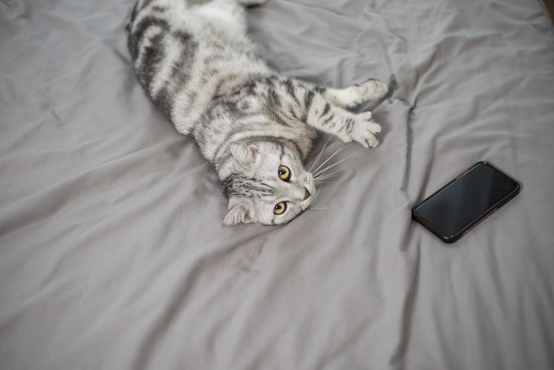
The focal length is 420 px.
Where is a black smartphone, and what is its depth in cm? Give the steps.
Location: (465, 201)
Endpoints: (422, 225), (510, 177)
Span in the image = sqrt((510 - 422)^2 + (225 - 177)^2) = 100 px
Physical span ≈ 13.6 cm
Depth = focal length * physical span / span in the image = 420 * 13.6 / 100 = 57.1 cm
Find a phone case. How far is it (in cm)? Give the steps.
Location: (477, 219)
Endpoints: (425, 227), (516, 180)
Span in the image = sqrt((516 - 425)^2 + (227 - 180)^2) = 102 px
Physical span ≈ 13.6 cm
Depth = focal length * physical span / span in the image = 420 * 13.6 / 102 = 56.0 cm
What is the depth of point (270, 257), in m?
0.56
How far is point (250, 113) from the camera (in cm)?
69.8
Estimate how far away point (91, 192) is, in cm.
64.9
